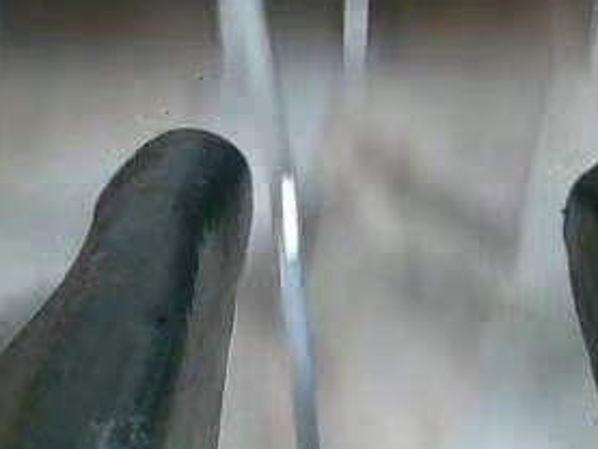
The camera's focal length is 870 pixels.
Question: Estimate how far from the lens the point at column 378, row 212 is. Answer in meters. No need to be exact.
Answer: 1.12

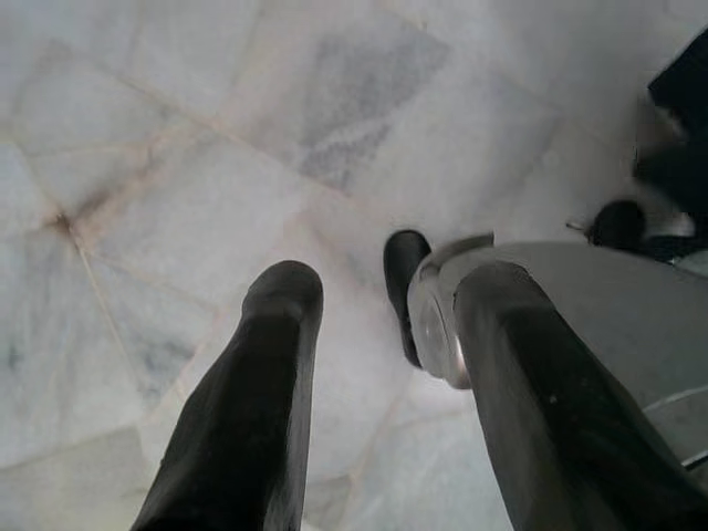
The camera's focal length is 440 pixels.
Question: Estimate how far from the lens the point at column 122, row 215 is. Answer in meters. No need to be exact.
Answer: 0.60

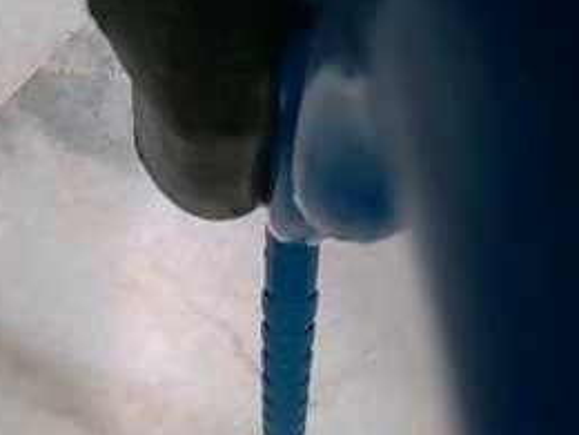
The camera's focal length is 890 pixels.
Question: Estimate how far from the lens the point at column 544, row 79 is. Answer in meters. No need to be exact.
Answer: 0.08

